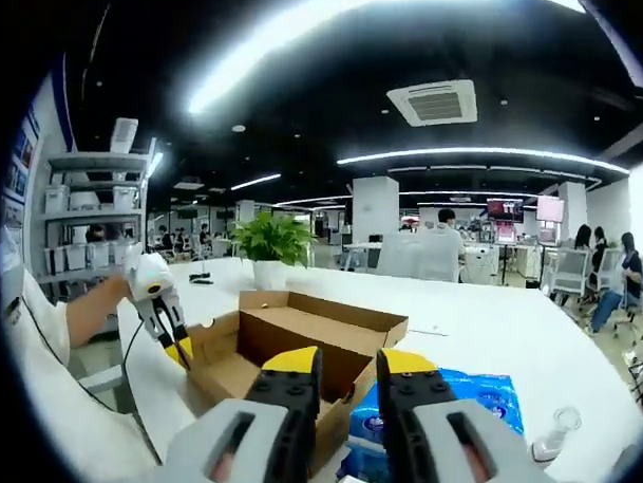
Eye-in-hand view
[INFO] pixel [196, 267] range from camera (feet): 5
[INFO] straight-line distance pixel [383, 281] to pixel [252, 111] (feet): 9
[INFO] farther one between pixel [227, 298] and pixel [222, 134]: pixel [222, 134]
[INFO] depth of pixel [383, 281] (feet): 3
